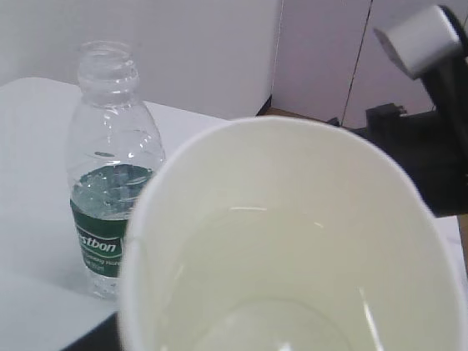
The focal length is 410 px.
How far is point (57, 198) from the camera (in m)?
0.380
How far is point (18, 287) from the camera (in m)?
0.298
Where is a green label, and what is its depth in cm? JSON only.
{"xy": [101, 236], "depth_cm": 26.2}
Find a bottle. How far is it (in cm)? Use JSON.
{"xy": [115, 152], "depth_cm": 23.9}
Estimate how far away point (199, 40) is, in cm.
113.5
